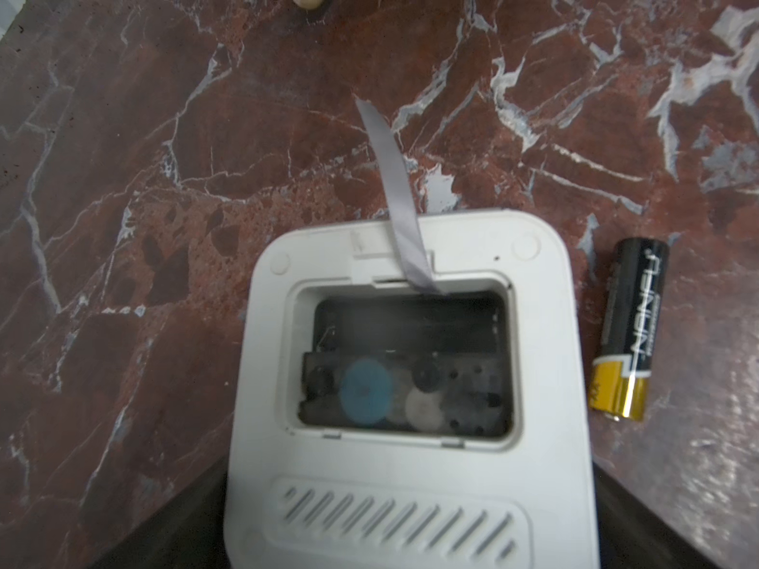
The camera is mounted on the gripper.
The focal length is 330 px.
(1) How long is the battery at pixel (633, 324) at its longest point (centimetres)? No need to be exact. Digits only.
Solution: 5
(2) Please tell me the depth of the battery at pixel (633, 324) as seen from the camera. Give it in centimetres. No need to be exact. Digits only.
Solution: 9
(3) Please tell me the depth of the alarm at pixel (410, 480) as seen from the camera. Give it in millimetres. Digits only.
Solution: 70
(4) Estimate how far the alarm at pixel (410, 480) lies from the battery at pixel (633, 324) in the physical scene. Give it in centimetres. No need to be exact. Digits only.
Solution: 7
